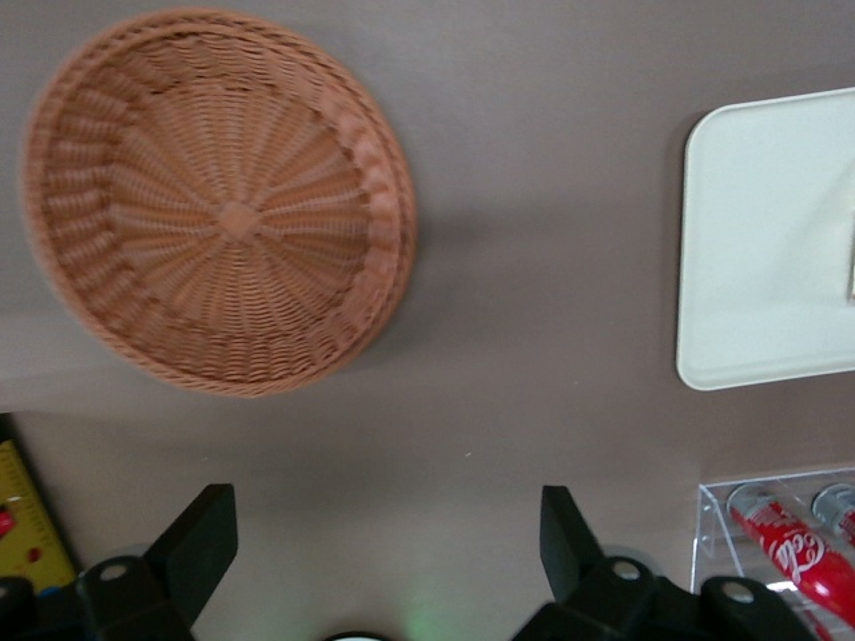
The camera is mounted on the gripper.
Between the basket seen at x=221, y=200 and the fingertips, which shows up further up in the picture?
the basket seen at x=221, y=200
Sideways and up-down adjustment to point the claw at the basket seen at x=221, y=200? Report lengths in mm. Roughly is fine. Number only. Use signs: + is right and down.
[-162, -112]
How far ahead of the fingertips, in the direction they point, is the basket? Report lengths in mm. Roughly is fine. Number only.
293
